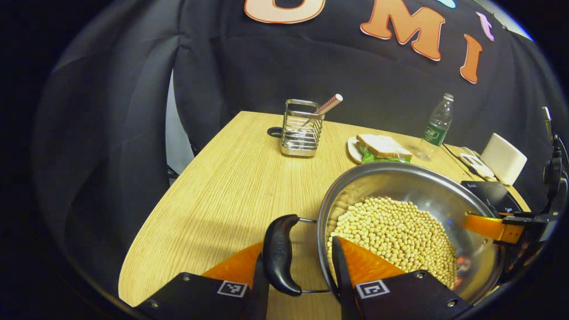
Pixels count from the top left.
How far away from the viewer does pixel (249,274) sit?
Roughly 3.4 in from the viewpoint.

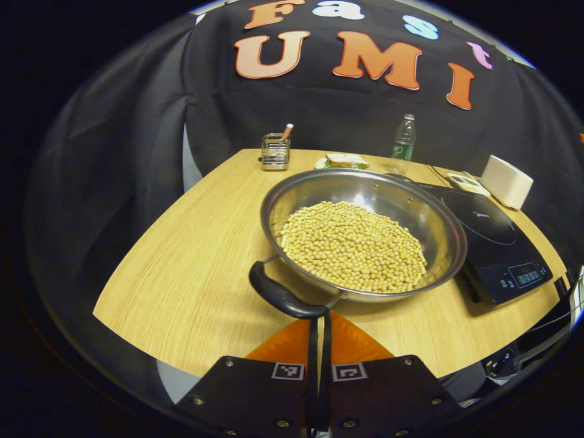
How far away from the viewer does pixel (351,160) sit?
Roughly 18.6 in from the viewpoint.

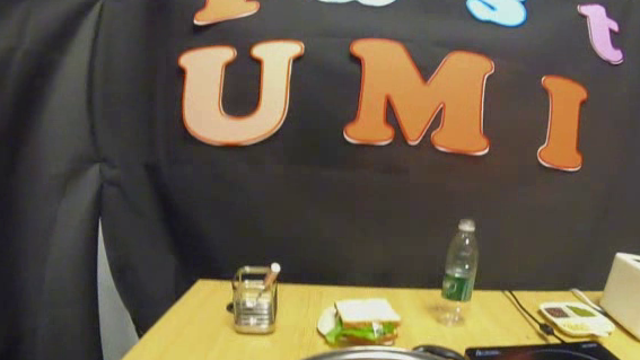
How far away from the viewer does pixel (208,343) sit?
Roughly 20.3 in from the viewpoint.

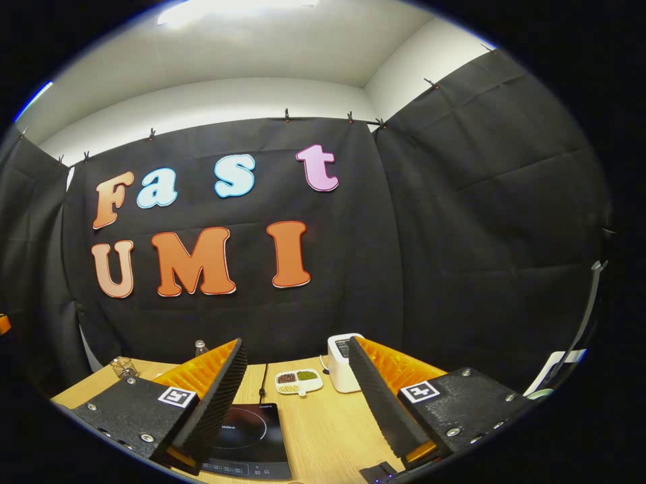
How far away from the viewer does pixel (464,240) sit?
Roughly 27.8 in from the viewpoint.

